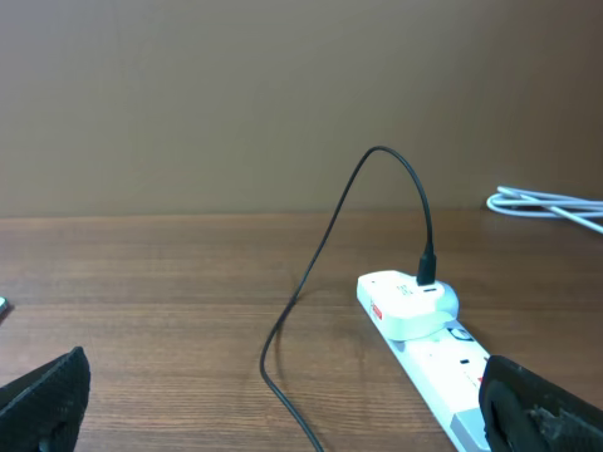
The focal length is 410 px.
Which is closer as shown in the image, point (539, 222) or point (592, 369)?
point (592, 369)

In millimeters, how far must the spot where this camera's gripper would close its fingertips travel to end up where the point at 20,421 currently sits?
52

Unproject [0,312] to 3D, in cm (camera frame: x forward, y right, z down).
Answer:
(40.5, -31.1, 8.9)

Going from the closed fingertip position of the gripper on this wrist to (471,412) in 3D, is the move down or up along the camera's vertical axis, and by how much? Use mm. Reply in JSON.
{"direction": "down", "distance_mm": 89}

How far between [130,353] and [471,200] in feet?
1.728

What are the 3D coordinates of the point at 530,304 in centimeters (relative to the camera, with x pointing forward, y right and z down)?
(41.9, 23.1, 7.9)

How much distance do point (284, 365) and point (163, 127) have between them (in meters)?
0.389

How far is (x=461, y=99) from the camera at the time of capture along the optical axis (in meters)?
0.570

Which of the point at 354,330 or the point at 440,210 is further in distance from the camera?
the point at 440,210

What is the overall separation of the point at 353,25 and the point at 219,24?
17.2cm

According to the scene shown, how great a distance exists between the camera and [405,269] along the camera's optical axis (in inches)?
18.94

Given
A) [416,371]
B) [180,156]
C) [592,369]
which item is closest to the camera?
[416,371]

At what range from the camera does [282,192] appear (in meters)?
0.621

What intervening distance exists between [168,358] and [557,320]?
0.363 meters

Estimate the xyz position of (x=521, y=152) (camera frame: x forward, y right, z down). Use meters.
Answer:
(0.609, 0.324, -0.108)

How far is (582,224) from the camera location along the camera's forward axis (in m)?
0.573

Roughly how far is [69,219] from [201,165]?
226 millimetres

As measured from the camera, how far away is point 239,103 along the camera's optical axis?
559 millimetres

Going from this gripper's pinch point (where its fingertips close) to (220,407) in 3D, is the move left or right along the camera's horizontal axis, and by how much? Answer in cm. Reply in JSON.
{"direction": "left", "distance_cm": 5.7}

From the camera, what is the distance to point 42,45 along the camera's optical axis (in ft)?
1.695

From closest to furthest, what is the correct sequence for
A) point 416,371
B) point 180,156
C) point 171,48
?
point 416,371 → point 171,48 → point 180,156

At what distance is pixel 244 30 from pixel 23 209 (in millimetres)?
437

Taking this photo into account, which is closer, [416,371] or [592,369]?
[416,371]

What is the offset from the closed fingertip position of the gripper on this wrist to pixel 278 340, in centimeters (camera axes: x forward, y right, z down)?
(27.6, -1.7, 7.0)

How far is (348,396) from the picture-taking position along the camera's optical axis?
314 mm

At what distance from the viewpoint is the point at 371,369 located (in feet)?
1.114

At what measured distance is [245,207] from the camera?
2.063 feet
